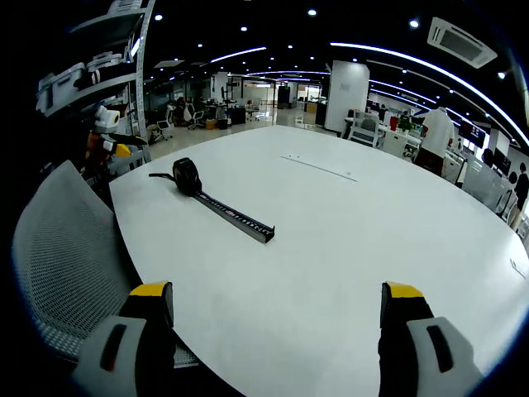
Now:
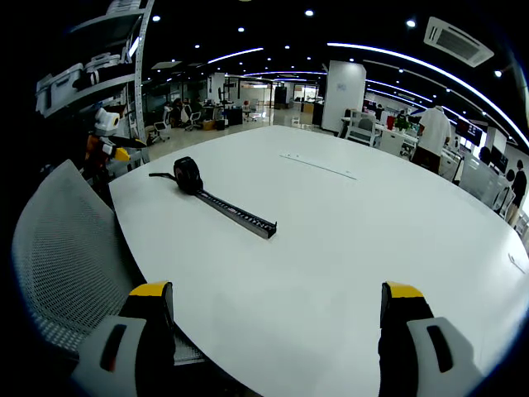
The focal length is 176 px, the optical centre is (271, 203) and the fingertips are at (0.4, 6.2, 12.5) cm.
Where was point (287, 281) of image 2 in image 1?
[284, 286]
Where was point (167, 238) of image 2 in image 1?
[165, 241]
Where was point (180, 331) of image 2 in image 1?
[175, 335]
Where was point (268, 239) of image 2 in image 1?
[265, 244]
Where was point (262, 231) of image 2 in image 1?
[260, 236]
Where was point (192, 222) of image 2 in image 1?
[190, 225]
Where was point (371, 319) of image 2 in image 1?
[371, 320]
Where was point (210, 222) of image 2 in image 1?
[208, 224]
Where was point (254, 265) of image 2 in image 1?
[250, 269]
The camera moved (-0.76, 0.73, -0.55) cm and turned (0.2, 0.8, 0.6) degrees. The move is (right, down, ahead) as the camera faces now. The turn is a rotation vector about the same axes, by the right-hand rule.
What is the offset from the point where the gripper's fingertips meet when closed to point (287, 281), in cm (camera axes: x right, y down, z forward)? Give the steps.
Match in image 1: (284, 286)
Lens distortion: small
Without the rotation = (284, 286) rotated by (-0.2, -0.8, -0.6) degrees = (282, 287)
Shift in y = 287 - 281 = 6 px, too small to triangulate
Estimated depth ≈ 24.1 cm
Right of the camera ≈ 2.4 cm
Down from the camera ≈ 11.6 cm
From the fingertips = (right, down, depth) - fingertips = (2.4, 11.6, 24.1) - (0.4, 6.2, 12.5) = (2.0, 5.4, 11.6) cm
Would the fingertips close on that exact spot? no
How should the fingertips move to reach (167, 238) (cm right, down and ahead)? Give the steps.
Match in image 1: (165, 241)
Lens distortion: too large to triangulate
Estimated depth ≈ 29.3 cm
Right of the camera ≈ -20.1 cm
Down from the camera ≈ 6.8 cm
From the fingertips = (right, down, depth) - fingertips = (-20.1, 6.8, 29.3) - (0.4, 6.2, 12.5) = (-20.5, 0.6, 16.8) cm
Would the fingertips close on that exact spot? no
